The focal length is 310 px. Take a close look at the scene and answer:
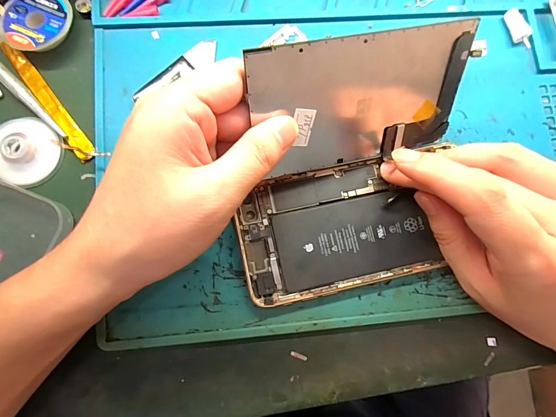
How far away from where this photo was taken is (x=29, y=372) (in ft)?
0.441

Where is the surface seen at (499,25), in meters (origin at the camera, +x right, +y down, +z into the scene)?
(0.163, -0.135, 0.231)

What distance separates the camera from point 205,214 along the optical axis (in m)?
0.126

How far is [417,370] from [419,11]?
245 mm

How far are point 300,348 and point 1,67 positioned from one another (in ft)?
0.849

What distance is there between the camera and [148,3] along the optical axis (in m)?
0.205

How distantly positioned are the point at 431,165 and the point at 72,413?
237 millimetres

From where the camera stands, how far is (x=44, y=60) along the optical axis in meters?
0.197

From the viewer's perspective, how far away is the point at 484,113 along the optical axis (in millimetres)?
221

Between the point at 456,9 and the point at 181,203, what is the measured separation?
0.791 feet

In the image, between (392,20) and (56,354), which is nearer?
(56,354)

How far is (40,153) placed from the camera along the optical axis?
18.6 cm

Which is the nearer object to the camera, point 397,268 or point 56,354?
point 56,354

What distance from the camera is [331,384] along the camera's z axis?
0.619 feet

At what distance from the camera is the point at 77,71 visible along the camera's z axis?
199 mm

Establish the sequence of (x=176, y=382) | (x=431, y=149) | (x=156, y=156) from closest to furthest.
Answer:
(x=156, y=156) → (x=176, y=382) → (x=431, y=149)

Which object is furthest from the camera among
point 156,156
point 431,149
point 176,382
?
point 431,149

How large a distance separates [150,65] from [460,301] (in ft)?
0.836

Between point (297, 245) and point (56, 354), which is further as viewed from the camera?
point (297, 245)

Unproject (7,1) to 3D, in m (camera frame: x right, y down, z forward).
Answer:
(-0.174, -0.133, 0.194)

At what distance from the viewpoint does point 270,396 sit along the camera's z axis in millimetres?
184

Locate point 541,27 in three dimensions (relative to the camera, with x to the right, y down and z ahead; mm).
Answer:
(193, -133, 232)

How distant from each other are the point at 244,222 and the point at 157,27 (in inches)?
5.73
